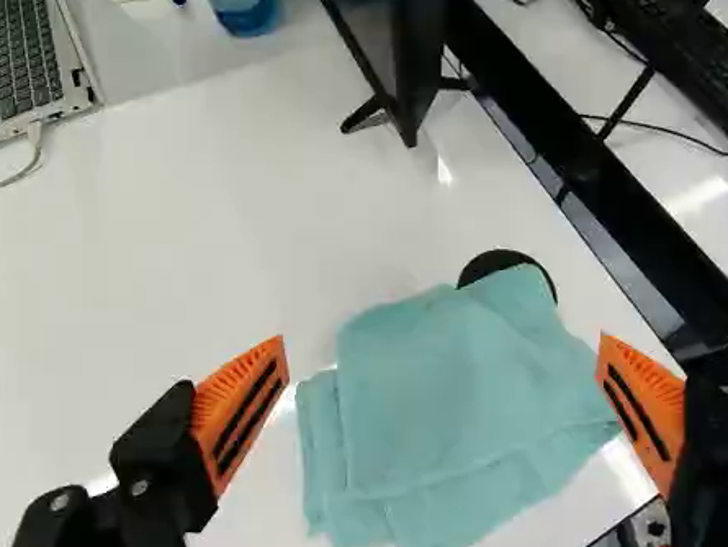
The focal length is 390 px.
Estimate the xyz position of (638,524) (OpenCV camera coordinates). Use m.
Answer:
(0.595, 0.551, 0.772)

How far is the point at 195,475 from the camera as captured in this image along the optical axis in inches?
5.07

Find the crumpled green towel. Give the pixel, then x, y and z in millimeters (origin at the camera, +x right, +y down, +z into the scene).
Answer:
(452, 408), at (63, 96, 276)

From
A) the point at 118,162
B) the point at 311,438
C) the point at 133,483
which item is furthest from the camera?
the point at 118,162

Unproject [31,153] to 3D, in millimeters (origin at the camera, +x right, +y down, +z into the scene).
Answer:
(-344, -127, 468)

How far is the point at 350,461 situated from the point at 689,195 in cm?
39.7

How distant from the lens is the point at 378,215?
38.4cm

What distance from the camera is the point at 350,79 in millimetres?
457

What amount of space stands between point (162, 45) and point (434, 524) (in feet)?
1.938

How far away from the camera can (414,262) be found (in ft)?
1.178

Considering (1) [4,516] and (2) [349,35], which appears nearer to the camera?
(1) [4,516]

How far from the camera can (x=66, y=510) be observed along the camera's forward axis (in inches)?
4.55

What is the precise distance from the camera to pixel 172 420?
0.129 m

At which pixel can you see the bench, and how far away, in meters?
[143,261], 0.398 meters

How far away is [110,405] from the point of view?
1.144 ft

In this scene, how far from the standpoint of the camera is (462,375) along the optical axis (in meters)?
0.279

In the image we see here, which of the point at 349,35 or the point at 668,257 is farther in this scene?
the point at 349,35

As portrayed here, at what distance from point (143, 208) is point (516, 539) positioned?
0.433 meters

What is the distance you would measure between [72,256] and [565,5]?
0.621 meters
